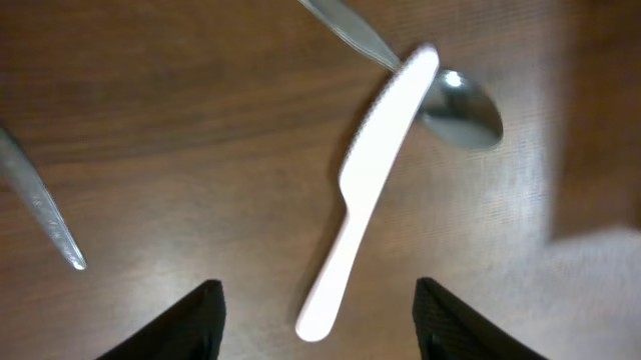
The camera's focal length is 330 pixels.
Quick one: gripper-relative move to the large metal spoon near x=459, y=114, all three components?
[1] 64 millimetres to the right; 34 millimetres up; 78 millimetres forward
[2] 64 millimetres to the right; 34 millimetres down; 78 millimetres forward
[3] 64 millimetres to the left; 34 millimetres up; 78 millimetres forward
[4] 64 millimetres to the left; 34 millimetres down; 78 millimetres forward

1

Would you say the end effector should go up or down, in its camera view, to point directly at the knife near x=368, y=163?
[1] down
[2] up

2

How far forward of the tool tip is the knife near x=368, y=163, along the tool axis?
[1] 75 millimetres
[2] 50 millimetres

1

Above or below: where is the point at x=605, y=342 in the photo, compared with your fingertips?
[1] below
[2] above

1

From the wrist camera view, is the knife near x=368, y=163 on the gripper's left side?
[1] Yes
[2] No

2

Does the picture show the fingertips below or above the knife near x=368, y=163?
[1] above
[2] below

2

